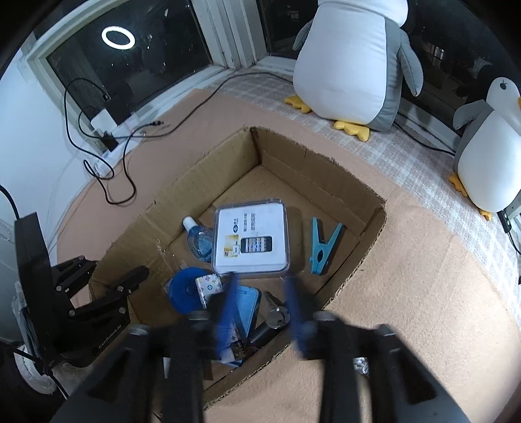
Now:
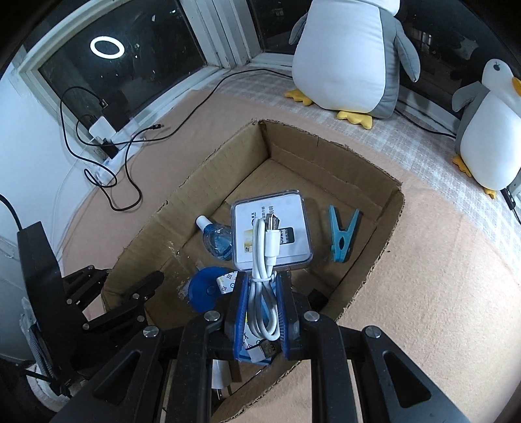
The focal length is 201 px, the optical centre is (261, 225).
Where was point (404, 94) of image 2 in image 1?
[405, 107]
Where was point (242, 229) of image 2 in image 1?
[223, 233]
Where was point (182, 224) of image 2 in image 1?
[169, 224]
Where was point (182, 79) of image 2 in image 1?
[187, 77]
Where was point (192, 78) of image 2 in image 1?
[197, 76]
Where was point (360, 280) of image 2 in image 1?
[330, 296]
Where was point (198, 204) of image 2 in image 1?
[185, 206]
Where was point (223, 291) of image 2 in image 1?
[200, 292]
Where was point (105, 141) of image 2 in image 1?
[105, 133]
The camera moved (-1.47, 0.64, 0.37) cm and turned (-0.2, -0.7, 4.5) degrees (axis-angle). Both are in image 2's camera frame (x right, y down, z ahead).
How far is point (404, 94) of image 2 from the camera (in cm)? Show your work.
In image 1: (405, 107)
Lens distortion: too large to triangulate
Depth by eye ≈ 24.3 cm
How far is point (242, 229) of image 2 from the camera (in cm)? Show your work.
In image 1: (223, 233)
Lens distortion: small
Without the rotation = (223, 233) rotated by (0.2, 0.7, -4.5) degrees = (226, 235)
Disparity in x = 226 - 242 = -16 px
Pixels from centre = 226 - 261 = -35 px
Depth = (focal length · move right - pixels from centre · move ahead) / disparity = (201 · (-1.47) - (-35) · 0.37) / (-16) = (-295.47 - (-12.95)) / (-16) = -282.52 / (-16) = 17.7 cm
